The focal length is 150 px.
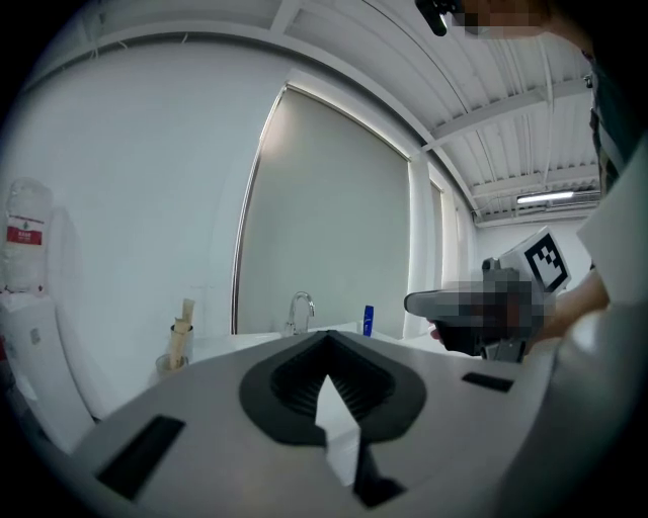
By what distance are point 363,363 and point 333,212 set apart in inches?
38.33

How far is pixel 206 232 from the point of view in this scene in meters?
0.500

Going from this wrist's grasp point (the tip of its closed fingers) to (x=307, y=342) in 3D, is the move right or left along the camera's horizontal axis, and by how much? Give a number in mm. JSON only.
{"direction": "left", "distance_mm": 19}

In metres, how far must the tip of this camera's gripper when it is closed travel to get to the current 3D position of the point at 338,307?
0.899

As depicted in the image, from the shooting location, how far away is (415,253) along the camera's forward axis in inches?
55.92

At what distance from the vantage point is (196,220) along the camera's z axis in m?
0.482

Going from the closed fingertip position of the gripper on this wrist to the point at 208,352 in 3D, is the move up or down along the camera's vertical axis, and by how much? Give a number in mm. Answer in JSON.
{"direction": "down", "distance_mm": 306}

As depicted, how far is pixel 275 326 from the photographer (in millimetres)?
759

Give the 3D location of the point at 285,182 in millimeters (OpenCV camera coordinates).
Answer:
(-230, -440, 814)

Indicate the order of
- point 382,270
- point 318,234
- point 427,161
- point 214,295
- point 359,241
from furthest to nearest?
1. point 427,161
2. point 382,270
3. point 359,241
4. point 318,234
5. point 214,295

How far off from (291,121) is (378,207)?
36.68 inches

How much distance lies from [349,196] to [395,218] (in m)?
0.557

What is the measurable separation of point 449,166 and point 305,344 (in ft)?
8.903

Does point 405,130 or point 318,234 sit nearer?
point 318,234

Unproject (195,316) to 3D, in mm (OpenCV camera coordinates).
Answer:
(-498, 223, 467)

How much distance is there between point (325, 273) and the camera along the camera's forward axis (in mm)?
925

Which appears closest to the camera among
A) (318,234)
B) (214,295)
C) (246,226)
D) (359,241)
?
(214,295)

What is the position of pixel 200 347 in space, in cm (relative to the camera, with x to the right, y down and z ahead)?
(-46.9, 33.7, 43.6)

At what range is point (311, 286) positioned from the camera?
2.868 ft

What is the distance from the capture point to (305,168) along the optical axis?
2.887 ft

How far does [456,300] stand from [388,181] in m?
1.501

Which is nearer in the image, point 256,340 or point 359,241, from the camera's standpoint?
point 256,340

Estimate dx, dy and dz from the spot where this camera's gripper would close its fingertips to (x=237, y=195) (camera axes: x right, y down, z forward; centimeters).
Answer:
(-37.0, -31.4, 44.7)

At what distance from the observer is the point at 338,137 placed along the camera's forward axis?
1.035m

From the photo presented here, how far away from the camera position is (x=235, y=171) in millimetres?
549

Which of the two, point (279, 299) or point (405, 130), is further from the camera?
point (405, 130)

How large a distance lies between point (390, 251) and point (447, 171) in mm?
1915
